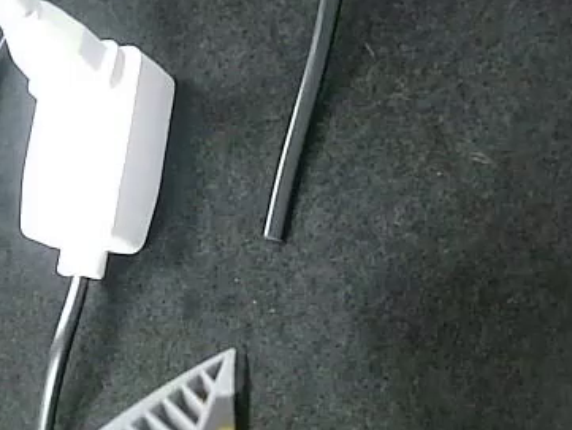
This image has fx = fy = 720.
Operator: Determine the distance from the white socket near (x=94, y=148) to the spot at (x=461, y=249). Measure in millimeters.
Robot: 98 mm
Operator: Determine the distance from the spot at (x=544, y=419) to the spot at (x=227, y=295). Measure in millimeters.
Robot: 78 mm
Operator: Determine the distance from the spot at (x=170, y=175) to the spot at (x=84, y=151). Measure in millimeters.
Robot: 24 mm
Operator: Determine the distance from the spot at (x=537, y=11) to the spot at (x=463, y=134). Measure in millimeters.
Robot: 30 mm
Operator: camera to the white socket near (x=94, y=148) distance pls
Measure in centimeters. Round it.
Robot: 19 cm
